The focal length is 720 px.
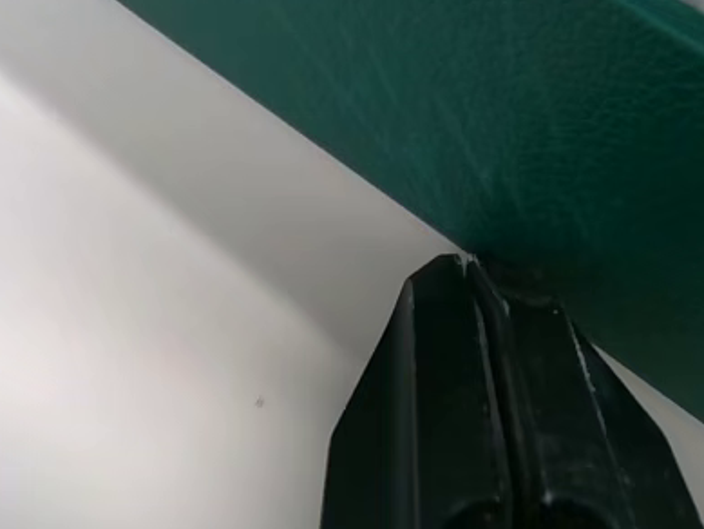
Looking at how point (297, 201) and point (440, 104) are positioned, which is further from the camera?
point (297, 201)

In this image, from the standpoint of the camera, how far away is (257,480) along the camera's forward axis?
9.1 cm

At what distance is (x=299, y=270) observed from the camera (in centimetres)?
10.1

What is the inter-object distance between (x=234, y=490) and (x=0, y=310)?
40mm

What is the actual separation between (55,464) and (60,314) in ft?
0.064

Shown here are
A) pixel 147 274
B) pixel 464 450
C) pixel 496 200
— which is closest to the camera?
pixel 464 450

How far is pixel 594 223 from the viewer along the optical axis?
0.232ft

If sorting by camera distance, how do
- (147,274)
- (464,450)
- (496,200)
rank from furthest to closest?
(147,274)
(496,200)
(464,450)

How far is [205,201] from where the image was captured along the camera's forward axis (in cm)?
10.6

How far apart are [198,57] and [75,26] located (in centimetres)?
2.3

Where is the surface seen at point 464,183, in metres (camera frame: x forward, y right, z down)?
(0.084, 0.013, -0.010)

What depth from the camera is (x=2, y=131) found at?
0.362 feet

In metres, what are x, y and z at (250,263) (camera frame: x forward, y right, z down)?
(0.102, -0.014, 0.000)

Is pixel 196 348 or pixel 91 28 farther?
pixel 91 28

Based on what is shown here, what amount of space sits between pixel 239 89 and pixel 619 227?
0.218ft

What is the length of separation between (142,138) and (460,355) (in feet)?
0.216

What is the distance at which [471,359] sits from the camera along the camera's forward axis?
2.65 inches

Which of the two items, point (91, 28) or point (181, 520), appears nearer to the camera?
point (181, 520)

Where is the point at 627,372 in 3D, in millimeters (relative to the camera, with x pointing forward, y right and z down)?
(90, 35, 14)

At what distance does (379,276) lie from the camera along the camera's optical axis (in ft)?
0.329

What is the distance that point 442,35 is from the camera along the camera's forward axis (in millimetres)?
67

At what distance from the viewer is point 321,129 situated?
103 mm

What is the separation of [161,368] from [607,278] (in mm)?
57
